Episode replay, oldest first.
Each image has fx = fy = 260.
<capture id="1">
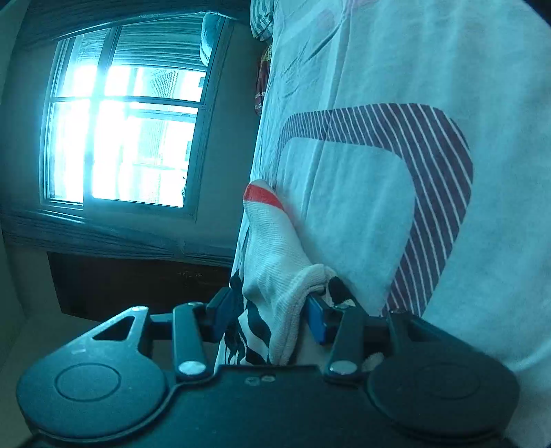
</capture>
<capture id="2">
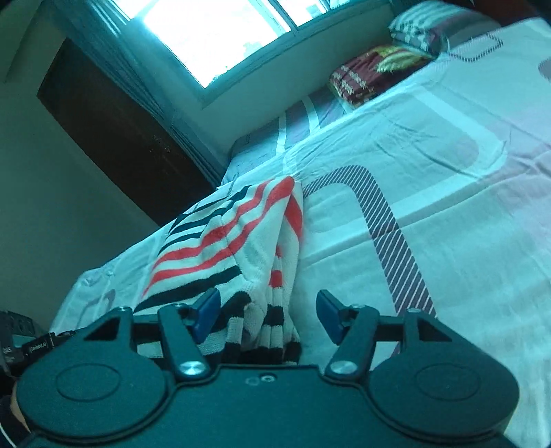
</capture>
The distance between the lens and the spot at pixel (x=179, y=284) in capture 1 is 2.1 m.
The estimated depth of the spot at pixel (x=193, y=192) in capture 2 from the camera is 2.2 m.
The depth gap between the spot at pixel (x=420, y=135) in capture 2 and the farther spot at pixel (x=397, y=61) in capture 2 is 0.7 m.
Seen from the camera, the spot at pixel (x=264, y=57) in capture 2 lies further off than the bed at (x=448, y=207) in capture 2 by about 1.3 m.
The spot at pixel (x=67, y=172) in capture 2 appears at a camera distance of 1.7 m.
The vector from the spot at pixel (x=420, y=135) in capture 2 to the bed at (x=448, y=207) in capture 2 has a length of 0.1 m.
